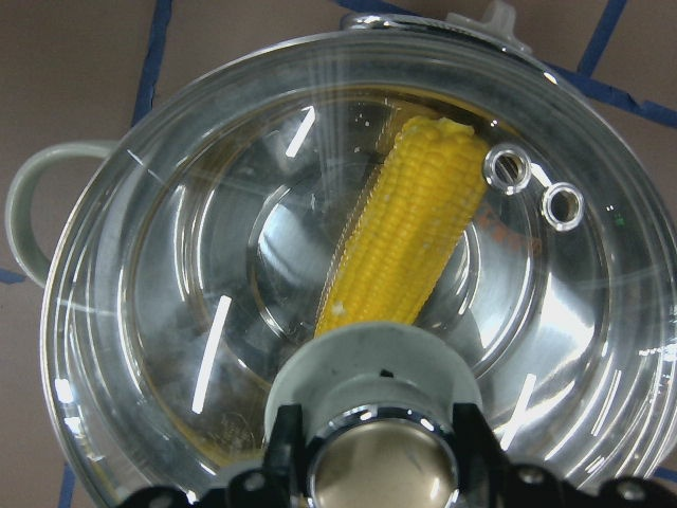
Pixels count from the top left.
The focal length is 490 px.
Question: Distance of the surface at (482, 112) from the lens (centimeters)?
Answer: About 19.1 centimeters

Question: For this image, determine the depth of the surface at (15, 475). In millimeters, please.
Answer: About 397 millimeters

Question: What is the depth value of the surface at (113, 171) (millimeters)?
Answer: About 175 millimeters

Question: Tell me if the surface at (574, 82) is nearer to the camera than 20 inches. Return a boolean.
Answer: True

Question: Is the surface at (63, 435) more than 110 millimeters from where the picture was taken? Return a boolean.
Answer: True

